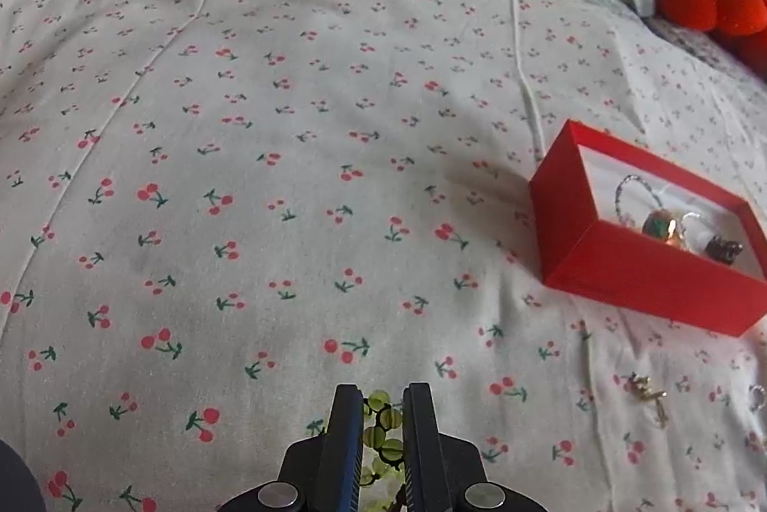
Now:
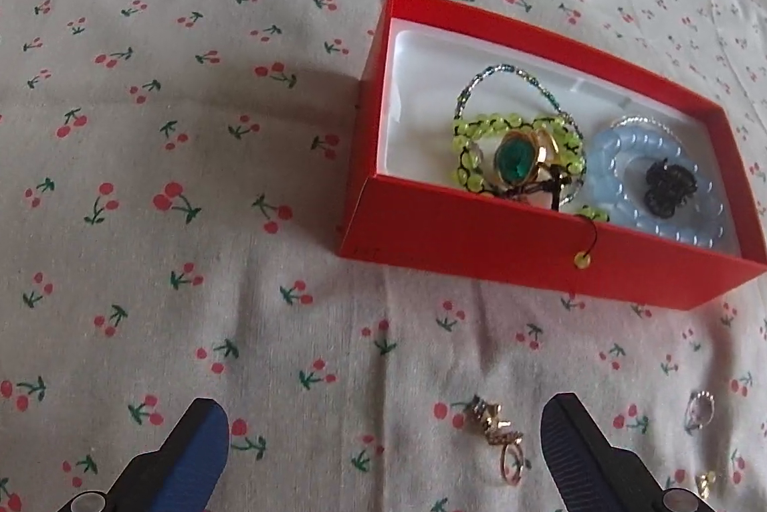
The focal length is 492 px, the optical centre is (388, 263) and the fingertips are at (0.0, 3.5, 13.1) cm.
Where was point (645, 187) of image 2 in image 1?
[706, 254]
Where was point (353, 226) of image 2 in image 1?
[569, 258]
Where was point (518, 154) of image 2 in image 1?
[658, 225]
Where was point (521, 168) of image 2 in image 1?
[662, 232]
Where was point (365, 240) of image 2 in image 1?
[575, 268]
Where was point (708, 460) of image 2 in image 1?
out of view
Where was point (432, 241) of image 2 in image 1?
[611, 271]
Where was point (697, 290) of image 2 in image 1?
[746, 315]
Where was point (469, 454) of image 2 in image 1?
[636, 406]
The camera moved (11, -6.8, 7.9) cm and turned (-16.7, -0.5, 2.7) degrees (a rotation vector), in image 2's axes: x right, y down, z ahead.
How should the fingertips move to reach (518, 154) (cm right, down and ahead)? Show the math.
Match in image 1: (658, 225)
Lens distortion: too large to triangulate
Estimated depth: about 15.8 cm
Right of the camera: about 4.4 cm
Down from the camera: about -3.6 cm
From the fingertips = (right, down, depth) - fingertips = (4.4, -3.6, 15.8) - (0.0, 3.5, 13.1) = (4.4, -7.1, 2.7) cm
Between the fingers? no
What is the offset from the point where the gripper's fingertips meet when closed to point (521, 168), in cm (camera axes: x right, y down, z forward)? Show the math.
Match in image 1: (662, 232)
Lens distortion: too large to triangulate
Estimated depth: about 15.5 cm
Right of the camera: about 4.4 cm
Down from the camera: about -3.1 cm
From the fingertips = (right, down, depth) - fingertips = (4.4, -3.1, 15.5) - (0.0, 3.5, 13.1) = (4.4, -6.6, 2.4) cm
Between the fingers? no
